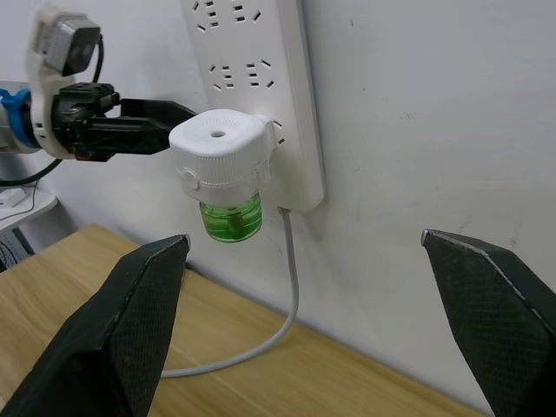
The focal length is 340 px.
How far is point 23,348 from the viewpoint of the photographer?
424 millimetres

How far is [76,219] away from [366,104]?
82.4cm

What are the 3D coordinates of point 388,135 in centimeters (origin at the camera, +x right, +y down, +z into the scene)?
(7.7, -5.1, 23.2)

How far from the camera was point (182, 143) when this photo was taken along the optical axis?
0.197 metres

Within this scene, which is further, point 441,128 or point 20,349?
point 20,349

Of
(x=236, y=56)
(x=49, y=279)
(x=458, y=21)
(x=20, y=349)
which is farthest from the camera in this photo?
(x=49, y=279)

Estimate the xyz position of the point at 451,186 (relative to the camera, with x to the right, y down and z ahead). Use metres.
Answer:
(0.116, -0.015, 0.223)

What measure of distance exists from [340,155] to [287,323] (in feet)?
0.654

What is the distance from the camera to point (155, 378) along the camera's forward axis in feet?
0.247

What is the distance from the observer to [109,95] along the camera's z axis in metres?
0.284

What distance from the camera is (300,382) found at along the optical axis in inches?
13.08

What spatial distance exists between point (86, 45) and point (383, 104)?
22.9 centimetres

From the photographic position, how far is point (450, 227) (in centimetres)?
23.7

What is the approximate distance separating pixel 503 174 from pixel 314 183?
0.124 meters

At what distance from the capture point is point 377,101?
0.739 ft

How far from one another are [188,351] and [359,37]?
35.2cm

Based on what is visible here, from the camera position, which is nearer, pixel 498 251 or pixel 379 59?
pixel 498 251

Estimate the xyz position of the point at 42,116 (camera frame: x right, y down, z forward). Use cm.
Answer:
(-18.2, -7.1, 25.8)

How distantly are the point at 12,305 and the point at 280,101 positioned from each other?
0.518m

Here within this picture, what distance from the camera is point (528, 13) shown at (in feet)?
0.525

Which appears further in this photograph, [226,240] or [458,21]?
[226,240]

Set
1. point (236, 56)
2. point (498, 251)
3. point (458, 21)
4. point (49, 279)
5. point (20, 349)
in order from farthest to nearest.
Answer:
point (49, 279)
point (20, 349)
point (236, 56)
point (458, 21)
point (498, 251)

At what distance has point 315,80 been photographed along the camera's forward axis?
9.60 inches
